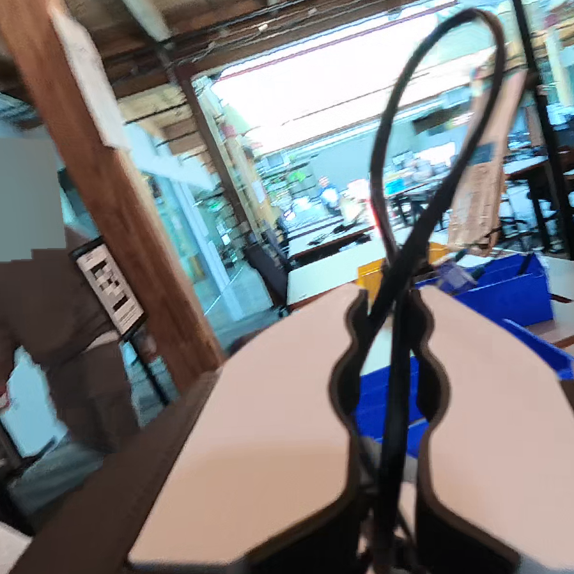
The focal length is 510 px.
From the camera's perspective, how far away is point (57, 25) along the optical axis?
1.86 meters

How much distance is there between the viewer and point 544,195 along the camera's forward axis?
14.172 ft

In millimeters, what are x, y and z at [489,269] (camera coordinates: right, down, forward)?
(464, -36, 1084)

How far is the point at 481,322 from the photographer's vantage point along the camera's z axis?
0.346 ft

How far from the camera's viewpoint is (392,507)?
12.4 cm

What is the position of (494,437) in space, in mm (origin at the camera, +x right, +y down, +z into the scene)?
(34, 25, 76)

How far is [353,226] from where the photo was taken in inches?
184.87

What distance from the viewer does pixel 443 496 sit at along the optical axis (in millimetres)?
68

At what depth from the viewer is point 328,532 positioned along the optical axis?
0.224 ft

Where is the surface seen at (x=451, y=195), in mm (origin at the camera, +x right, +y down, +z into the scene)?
(47, -25, 136)

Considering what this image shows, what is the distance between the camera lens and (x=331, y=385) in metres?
0.09

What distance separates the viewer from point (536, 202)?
4240mm
